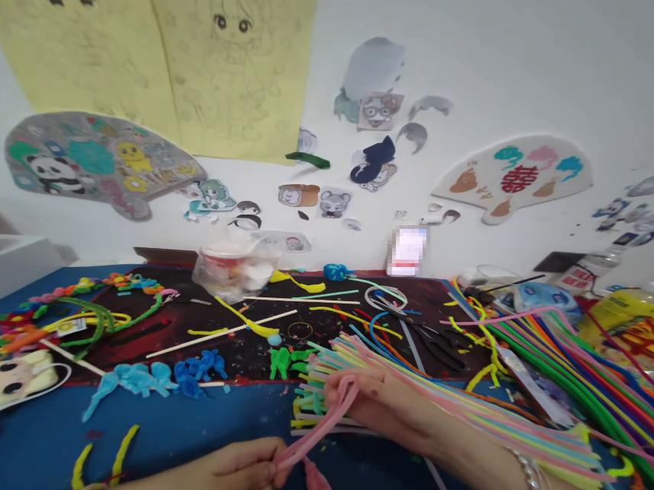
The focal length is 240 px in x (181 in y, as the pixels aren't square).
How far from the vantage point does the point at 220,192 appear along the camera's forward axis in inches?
18.39

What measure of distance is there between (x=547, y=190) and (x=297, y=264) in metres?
0.59

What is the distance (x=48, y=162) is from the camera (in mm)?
390

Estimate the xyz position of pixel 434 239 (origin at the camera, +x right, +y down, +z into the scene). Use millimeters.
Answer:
(256, -16, 598)

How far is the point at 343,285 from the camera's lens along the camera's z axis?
1.755 feet

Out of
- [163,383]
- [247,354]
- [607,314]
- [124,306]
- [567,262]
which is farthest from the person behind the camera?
[567,262]

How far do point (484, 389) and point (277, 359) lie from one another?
0.30 m

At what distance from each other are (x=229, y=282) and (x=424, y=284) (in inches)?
17.32

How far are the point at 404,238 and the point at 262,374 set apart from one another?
0.45 m

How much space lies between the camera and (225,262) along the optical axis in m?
0.39

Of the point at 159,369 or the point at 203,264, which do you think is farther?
the point at 203,264

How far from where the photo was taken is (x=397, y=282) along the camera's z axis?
57.1 cm

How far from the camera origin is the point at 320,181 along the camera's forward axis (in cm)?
47.6

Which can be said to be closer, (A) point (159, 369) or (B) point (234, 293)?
(A) point (159, 369)

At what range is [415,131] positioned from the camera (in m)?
0.45

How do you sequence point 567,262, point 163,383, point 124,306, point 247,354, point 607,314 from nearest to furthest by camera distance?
point 163,383, point 247,354, point 124,306, point 607,314, point 567,262

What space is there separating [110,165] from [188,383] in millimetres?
473

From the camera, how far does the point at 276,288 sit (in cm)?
48.9

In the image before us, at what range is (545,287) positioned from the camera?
23.97 inches

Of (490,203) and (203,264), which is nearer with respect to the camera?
(203,264)

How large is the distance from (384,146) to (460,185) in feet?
0.64

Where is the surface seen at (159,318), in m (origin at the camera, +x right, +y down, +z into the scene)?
(-0.266, 0.155, 0.355)

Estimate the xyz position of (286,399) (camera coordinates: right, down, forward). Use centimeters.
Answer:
(-5.0, 25.7, 28.1)
